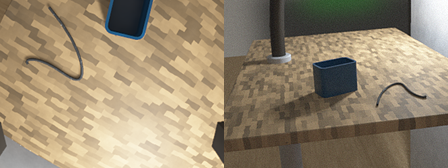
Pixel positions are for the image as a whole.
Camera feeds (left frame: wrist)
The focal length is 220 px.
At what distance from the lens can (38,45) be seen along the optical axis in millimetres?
451

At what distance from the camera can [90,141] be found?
0.517 m

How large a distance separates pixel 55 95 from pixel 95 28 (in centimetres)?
17.6

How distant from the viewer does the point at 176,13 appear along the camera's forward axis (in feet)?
1.432

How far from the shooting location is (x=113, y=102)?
0.489 meters

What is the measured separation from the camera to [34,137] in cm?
51.4

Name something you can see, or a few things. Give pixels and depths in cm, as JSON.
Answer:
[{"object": "bin", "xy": [130, 6], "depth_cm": 42.9}]

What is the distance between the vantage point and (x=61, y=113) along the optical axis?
0.496m

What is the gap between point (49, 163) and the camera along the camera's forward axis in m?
0.654

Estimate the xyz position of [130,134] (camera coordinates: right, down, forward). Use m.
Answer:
(0.044, 0.121, 0.513)

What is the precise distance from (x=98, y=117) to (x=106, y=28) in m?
0.219

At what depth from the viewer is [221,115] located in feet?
1.660

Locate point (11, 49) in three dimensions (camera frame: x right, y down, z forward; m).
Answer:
(-0.227, -0.076, 0.452)
